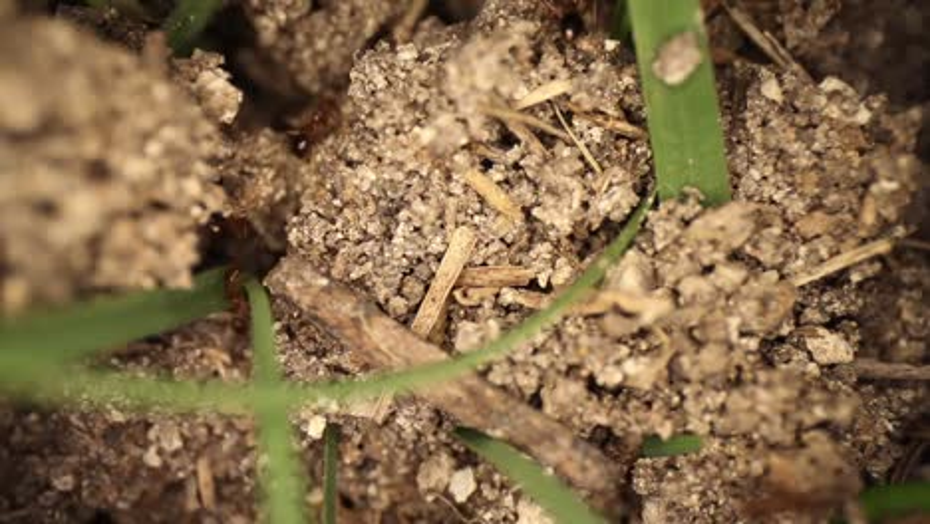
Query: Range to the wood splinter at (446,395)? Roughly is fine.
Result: 3 inches.
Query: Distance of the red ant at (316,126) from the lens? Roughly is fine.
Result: 4 inches.
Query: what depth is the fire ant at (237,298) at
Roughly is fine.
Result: 4 inches.
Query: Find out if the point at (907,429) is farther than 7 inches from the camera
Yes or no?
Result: No.
